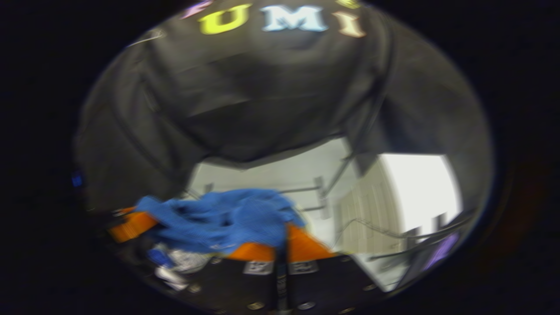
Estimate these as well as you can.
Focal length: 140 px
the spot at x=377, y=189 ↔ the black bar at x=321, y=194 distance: 53.5 cm
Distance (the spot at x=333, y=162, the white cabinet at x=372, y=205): 68.7 cm
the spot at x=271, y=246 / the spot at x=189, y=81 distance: 87.7 cm
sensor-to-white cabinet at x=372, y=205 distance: 41.3 cm
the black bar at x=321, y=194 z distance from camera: 90.9 cm
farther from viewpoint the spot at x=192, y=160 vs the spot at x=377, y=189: the spot at x=192, y=160
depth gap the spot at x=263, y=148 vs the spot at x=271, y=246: 93.7 cm
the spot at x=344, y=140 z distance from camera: 120.8 cm
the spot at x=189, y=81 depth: 53.0 cm
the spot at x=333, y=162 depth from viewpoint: 107.4 cm
